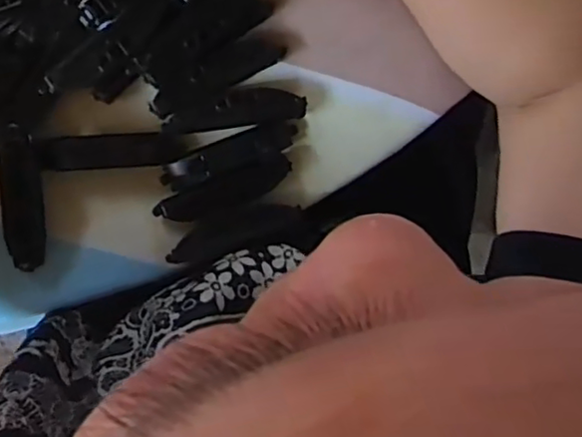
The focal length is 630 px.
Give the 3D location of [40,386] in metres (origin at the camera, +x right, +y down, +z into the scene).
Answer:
(-0.111, 0.075, 0.276)

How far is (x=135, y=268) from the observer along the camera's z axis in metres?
0.37

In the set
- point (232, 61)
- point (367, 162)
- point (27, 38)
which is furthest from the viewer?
point (367, 162)

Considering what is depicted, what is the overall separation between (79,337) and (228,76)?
0.567 feet

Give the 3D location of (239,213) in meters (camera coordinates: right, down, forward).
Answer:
(-0.030, -0.003, 0.370)

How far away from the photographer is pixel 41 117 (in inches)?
13.45

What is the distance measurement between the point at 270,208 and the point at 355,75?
98 mm

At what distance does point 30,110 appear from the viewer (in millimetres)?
338

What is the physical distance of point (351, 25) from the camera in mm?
374

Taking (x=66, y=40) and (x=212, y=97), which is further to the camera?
(x=212, y=97)

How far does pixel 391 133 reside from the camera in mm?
386

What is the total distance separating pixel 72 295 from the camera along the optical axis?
36.4 centimetres

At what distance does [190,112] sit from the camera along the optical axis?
0.35m

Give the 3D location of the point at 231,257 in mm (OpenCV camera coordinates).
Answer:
(-33, 22, 348)

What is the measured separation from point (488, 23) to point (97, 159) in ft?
0.76

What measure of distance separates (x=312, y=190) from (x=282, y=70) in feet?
0.24

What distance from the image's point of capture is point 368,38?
1.242 feet

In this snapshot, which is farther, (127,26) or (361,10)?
(361,10)

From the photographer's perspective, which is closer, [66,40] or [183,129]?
[66,40]

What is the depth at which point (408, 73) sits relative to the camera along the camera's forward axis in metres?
0.39

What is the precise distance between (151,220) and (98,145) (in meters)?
0.05

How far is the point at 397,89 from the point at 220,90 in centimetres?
11.3

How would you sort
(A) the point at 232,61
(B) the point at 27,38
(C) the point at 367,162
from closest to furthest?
(B) the point at 27,38, (A) the point at 232,61, (C) the point at 367,162
